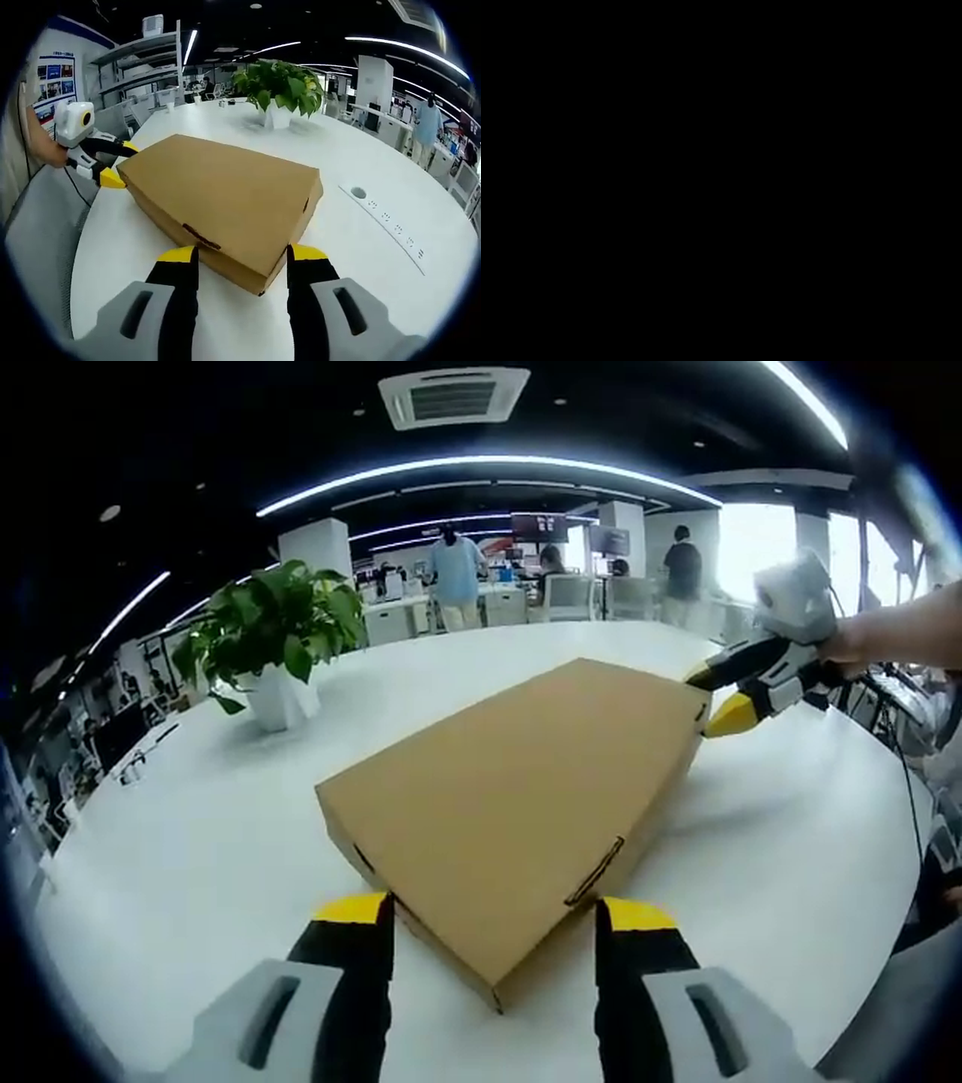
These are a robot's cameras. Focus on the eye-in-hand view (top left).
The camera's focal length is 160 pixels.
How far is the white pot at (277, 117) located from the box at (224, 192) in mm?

538 mm

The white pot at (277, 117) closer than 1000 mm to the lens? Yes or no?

yes

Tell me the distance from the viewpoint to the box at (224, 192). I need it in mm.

149 mm

